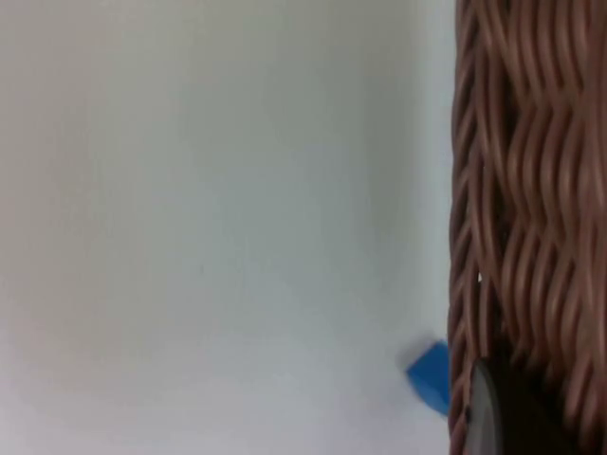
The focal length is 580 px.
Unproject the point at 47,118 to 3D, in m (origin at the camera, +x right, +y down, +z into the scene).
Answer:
(-0.102, -0.047, 0.232)

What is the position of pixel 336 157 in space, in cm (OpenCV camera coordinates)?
(1.5, -4.1, 29.4)

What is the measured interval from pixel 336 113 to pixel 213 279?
0.334 feet

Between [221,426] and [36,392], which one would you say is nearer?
[36,392]

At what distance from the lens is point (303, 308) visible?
0.975 feet

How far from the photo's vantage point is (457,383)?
0.371 feet

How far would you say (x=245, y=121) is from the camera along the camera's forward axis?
0.883ft

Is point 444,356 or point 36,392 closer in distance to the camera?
point 36,392

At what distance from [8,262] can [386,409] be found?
8.29 inches

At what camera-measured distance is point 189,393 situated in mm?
275

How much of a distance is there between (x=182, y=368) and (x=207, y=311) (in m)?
0.03

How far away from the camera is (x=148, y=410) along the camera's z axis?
26.7cm

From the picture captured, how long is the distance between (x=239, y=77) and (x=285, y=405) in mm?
164

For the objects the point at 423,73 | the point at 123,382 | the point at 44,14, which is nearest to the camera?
the point at 44,14

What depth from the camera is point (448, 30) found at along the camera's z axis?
12.43 inches

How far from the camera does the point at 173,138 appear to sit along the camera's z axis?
10.05 inches

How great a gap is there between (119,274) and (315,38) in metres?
0.14

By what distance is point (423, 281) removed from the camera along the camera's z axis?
1.087ft

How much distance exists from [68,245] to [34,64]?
0.07 meters

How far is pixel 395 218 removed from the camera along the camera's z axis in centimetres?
31.6

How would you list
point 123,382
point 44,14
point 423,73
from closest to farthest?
1. point 44,14
2. point 123,382
3. point 423,73

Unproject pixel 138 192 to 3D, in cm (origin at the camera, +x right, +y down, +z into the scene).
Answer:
(-7.3, -1.9, 25.2)

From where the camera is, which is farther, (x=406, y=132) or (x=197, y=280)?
(x=406, y=132)
